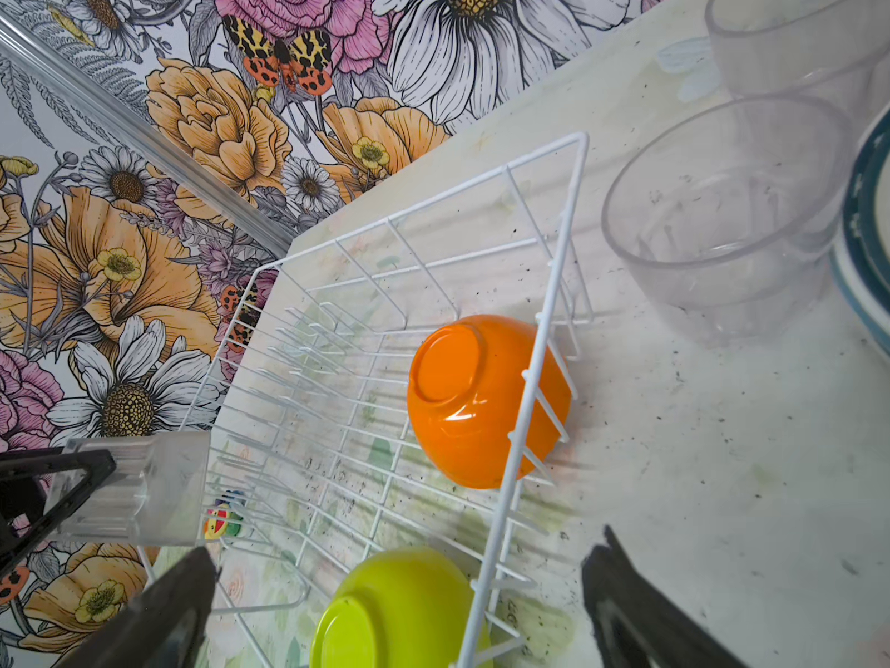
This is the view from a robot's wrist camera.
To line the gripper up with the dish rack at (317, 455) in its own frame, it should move 0.089 m to the left and 0.208 m down.
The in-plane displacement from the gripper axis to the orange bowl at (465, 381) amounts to 0.043 m to the right and 0.026 m down.
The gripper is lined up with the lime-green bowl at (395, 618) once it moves 0.001 m to the right and 0.112 m down.
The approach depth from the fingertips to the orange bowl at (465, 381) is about 0.128 m.
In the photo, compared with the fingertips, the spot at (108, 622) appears lower.
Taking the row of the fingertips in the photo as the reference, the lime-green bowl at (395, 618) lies below it.
